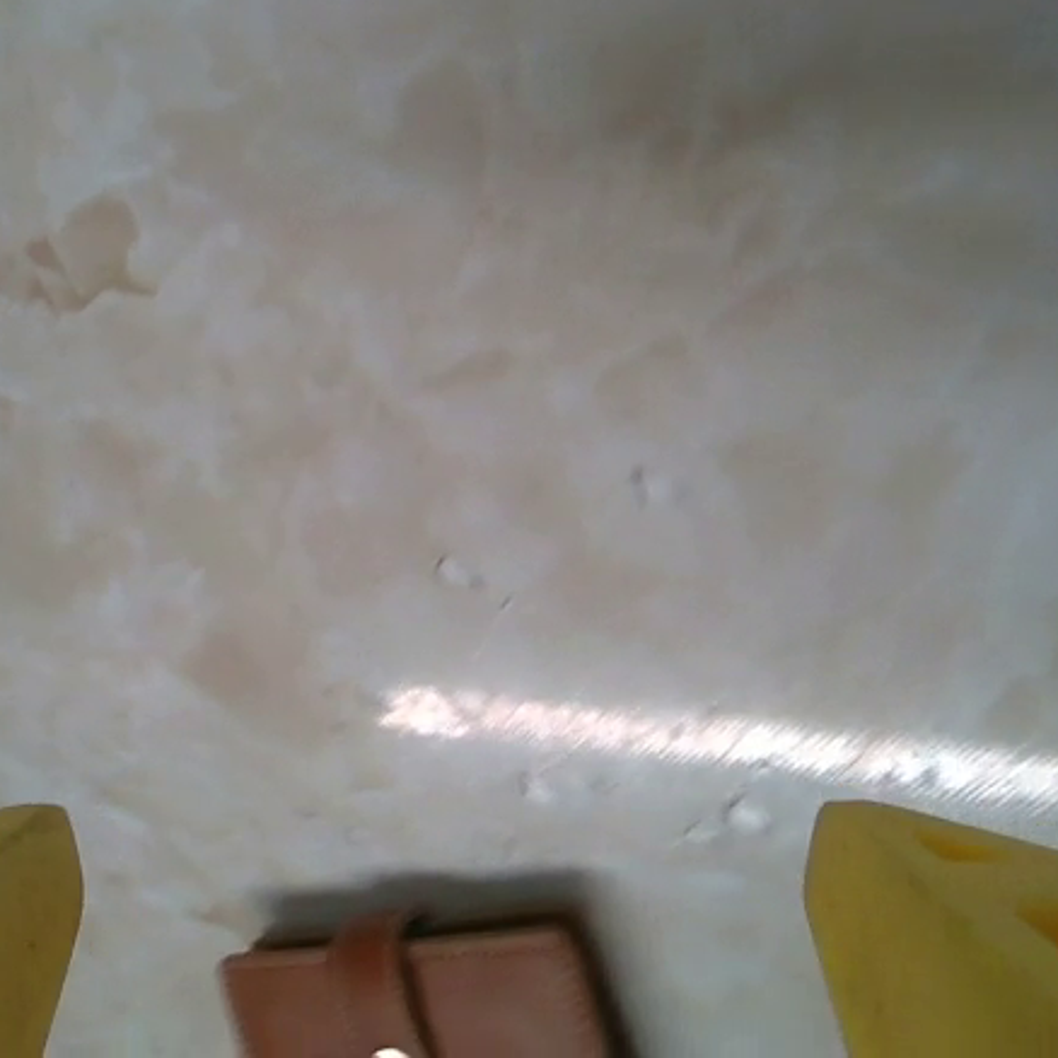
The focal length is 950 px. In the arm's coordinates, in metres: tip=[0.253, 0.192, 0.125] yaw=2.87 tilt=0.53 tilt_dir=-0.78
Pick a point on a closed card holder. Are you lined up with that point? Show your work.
Closed card holder: pixel (462, 998)
Where the gripper would land: (700, 558)
Offset right in the image ≈ -0.047 m
Offset up in the image ≈ -0.113 m
Image right, in the arm's axes = (cos(yaw), sin(yaw)) = (cos(2.87), sin(2.87)) = (-0.963, 0.268)
Image up, in the arm's axes = (-sin(yaw), cos(yaw)) = (-0.268, -0.963)
Move = offset right × image right + offset up × image up = -0.047 × (-0.963, 0.268) + (-0.113) × (-0.268, -0.963) = (0.076, 0.096) m
Target = tip + move = (0.253, 0.192) + (0.076, 0.096) = (0.329, 0.288) m
Length of the move = √(0.076² + 0.096²) = 0.122 m
Lined up (within 0.02 m)? 0.122 ≥ 0.02, so no
